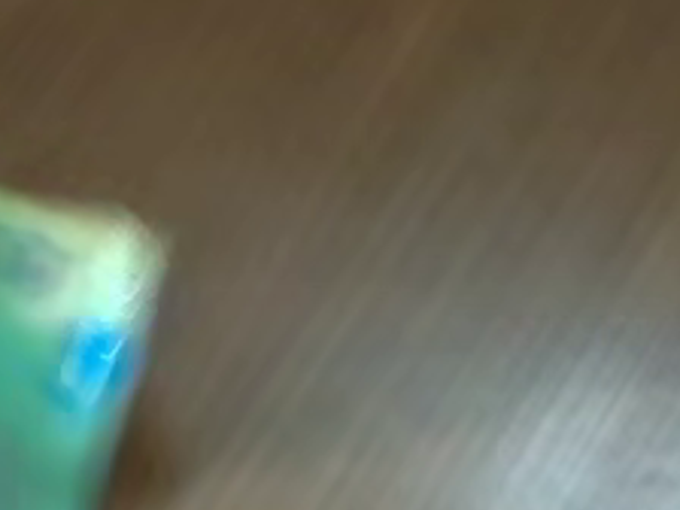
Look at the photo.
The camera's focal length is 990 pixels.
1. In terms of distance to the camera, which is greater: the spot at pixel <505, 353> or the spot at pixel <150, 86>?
The spot at pixel <505, 353>.
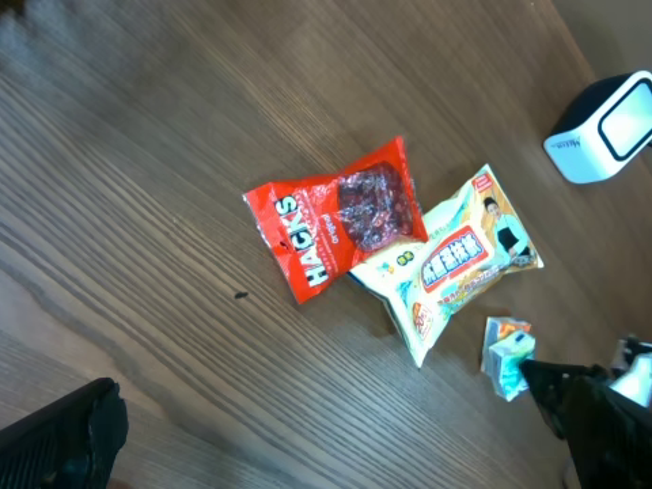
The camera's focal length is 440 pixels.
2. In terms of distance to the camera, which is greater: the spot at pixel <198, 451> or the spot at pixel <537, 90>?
The spot at pixel <537, 90>.
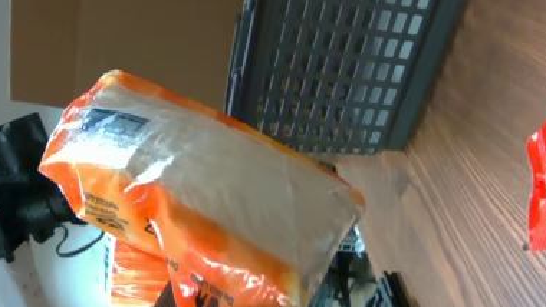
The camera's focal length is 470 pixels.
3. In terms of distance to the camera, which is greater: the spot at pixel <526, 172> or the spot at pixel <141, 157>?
The spot at pixel <526, 172>.
